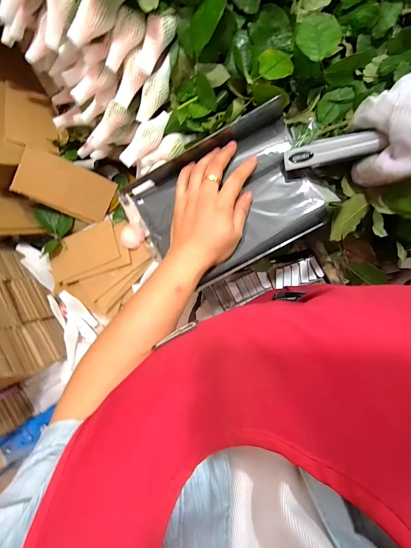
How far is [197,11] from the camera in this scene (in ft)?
1.04

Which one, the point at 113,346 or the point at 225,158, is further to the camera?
the point at 225,158

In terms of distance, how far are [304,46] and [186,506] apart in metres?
0.42

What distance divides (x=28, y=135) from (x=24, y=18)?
175 millimetres

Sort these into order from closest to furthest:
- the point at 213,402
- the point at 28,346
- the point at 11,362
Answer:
the point at 213,402
the point at 11,362
the point at 28,346

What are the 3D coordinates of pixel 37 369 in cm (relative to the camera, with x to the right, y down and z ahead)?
(-27.9, 16.0, 47.5)

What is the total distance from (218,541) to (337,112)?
421mm

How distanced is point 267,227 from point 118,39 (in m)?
0.28

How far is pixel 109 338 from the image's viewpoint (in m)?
0.30

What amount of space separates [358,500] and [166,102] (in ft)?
1.42

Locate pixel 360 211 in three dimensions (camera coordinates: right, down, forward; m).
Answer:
(0.178, -0.072, 0.328)

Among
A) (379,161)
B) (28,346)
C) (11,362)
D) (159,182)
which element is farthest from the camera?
(28,346)

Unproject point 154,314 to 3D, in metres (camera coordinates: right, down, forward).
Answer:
(-0.054, 0.043, 0.304)

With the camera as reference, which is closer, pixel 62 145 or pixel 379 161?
pixel 379 161

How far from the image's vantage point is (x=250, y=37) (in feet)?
1.15

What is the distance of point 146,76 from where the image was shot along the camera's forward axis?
1.152 feet

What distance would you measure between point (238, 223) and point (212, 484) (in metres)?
0.26

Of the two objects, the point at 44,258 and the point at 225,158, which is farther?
the point at 44,258

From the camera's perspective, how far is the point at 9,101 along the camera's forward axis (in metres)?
0.51

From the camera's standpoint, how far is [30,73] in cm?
55.7

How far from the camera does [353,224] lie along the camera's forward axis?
33.8cm

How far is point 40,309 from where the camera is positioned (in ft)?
1.76

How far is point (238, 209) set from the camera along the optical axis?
33.7 cm
